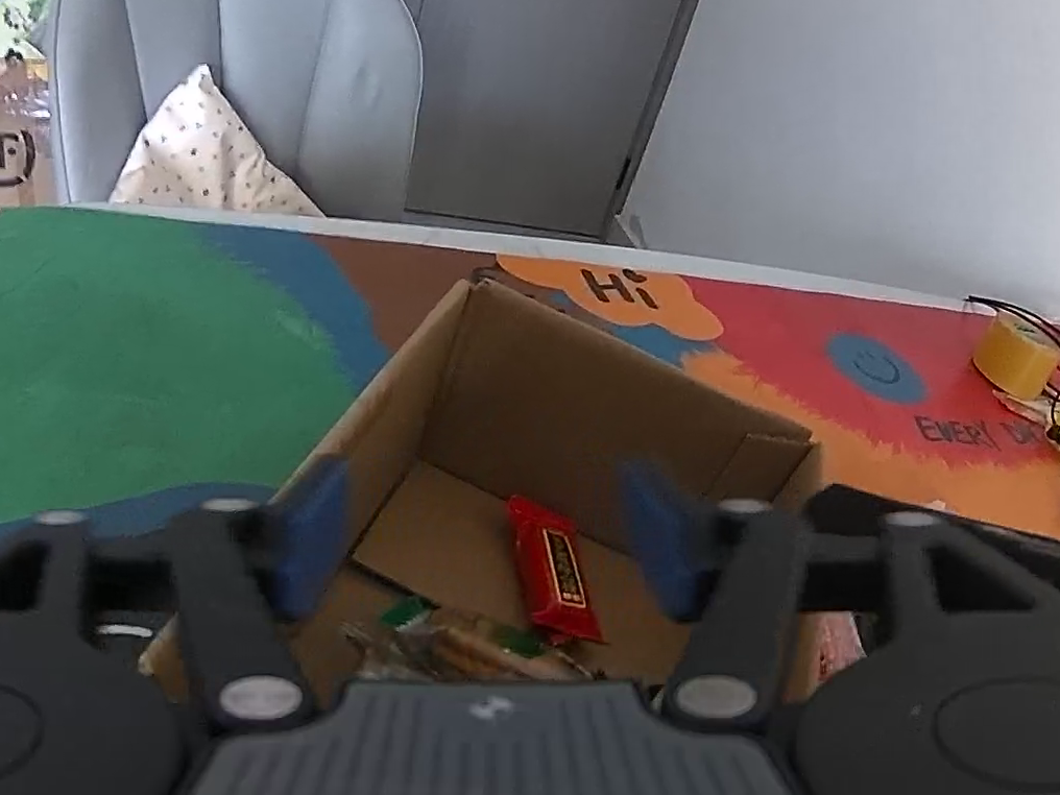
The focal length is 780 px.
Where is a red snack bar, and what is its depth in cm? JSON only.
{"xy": [554, 568], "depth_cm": 28.6}
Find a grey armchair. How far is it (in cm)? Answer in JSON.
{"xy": [234, 51], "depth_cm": 83.4}
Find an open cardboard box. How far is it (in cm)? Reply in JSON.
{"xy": [552, 385], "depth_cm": 30.9}
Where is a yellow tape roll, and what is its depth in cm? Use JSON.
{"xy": [1011, 354], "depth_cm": 58.4}
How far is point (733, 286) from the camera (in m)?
0.615
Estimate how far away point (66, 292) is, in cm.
38.9
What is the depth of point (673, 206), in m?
2.005
